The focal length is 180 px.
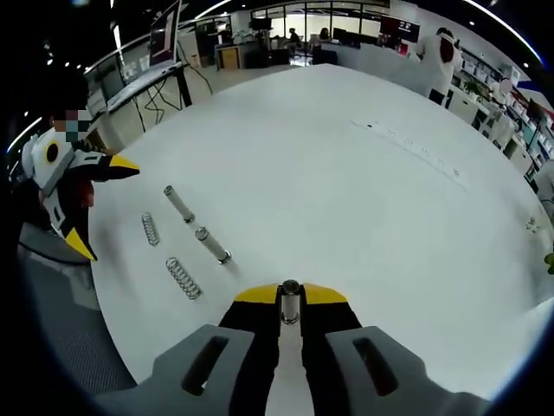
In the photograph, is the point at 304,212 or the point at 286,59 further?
the point at 286,59

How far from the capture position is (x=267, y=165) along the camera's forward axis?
270 millimetres

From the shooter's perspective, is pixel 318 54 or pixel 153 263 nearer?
pixel 153 263

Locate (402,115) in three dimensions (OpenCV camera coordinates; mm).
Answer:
(342, -260, 399)

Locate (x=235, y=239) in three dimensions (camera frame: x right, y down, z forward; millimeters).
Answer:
(-53, 37, 198)

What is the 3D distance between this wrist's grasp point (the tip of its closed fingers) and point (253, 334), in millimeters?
72

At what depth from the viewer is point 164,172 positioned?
28.1cm

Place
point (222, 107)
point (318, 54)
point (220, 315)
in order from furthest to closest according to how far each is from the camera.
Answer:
point (318, 54), point (222, 107), point (220, 315)

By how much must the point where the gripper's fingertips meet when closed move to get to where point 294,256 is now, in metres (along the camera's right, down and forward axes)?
(0.007, -0.010, 0.058)

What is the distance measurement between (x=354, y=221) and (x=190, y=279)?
19.8 centimetres

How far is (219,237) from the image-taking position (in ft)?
0.658

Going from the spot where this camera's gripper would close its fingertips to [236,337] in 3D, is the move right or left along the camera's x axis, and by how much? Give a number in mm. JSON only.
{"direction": "left", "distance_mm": 21}

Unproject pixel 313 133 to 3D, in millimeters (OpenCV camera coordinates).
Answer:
(56, -134, 320)

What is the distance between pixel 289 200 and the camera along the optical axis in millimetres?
228

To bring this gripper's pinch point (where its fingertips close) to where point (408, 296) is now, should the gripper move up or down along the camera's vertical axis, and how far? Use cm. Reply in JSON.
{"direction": "down", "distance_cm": 3.4}

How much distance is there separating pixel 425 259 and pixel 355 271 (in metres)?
0.097

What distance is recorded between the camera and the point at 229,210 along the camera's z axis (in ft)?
0.731

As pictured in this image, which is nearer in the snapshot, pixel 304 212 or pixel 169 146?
pixel 304 212

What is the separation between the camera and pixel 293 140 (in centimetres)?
30.7

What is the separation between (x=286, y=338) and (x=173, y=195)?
185 mm

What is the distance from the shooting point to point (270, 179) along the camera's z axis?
0.251 metres

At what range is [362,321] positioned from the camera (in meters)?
0.137

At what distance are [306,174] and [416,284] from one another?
0.203m

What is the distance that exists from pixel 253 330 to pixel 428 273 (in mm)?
207

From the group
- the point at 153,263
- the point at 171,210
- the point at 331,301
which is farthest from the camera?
the point at 171,210

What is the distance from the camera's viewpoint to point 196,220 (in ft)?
0.708

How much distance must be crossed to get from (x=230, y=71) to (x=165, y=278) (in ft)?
16.045
